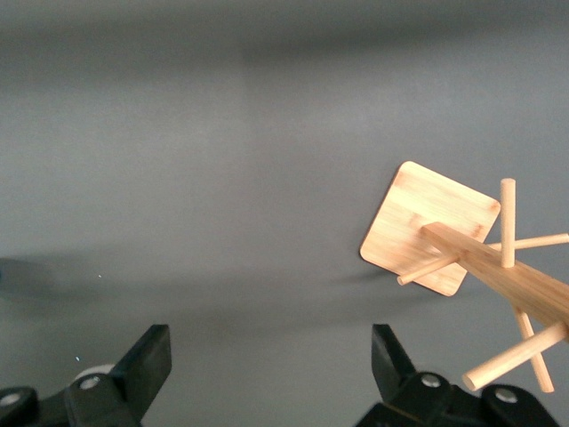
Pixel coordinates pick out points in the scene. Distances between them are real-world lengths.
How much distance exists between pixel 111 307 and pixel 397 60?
1.944ft

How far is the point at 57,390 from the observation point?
1.964ft

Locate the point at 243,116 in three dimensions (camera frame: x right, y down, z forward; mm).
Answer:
(-66, -146, 514)

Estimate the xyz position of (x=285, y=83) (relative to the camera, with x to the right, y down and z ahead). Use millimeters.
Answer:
(-2, -193, 503)

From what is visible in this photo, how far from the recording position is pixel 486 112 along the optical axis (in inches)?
19.19

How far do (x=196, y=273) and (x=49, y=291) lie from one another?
259 mm

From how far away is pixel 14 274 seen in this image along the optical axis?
1.891 ft

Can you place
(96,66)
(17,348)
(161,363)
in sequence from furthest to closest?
1. (17,348)
2. (96,66)
3. (161,363)

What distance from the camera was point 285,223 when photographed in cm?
53.0

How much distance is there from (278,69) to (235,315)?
1.265ft

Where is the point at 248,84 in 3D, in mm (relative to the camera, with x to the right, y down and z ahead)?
(-57, -193, 507)

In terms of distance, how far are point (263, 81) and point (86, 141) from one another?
0.294 metres

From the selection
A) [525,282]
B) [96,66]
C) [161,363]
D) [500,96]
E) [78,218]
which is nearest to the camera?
[161,363]

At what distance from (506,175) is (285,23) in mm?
388

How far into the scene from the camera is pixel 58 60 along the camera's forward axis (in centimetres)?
52.3

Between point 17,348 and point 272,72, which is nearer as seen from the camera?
point 272,72

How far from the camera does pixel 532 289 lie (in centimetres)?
25.4

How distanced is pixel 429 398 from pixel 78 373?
2.218ft

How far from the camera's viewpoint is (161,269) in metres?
0.556

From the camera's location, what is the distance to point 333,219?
1.719 feet

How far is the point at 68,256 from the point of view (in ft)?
1.854

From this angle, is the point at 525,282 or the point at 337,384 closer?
the point at 525,282
